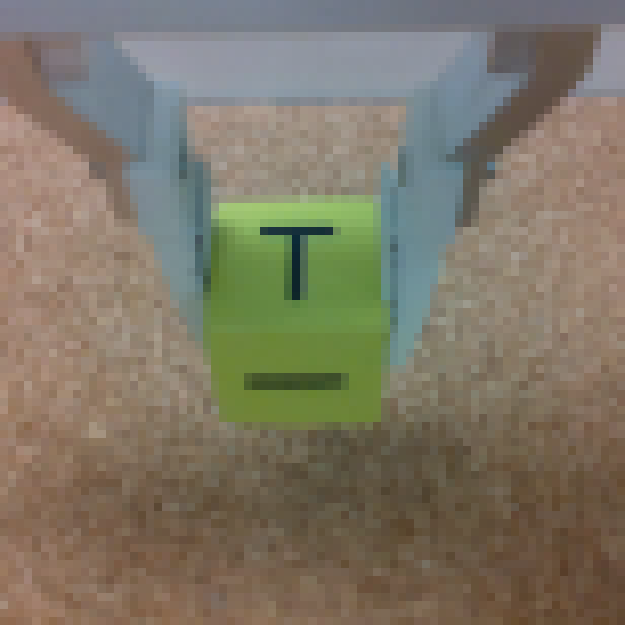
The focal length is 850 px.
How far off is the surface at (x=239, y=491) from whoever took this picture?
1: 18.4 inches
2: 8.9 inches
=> 2
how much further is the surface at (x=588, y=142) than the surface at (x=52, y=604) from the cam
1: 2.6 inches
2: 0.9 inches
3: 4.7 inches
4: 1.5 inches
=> 3
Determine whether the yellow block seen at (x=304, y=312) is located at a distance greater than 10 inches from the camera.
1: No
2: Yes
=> 1
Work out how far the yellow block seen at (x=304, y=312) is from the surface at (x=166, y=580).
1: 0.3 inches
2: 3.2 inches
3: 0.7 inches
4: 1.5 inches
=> 2
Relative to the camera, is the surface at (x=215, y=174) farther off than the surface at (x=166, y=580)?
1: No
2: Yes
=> 2
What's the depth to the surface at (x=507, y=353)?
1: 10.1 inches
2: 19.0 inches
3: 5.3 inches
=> 1
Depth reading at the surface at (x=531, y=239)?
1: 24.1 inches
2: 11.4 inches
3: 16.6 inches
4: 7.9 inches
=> 2
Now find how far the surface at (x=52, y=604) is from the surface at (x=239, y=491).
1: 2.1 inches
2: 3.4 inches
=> 1
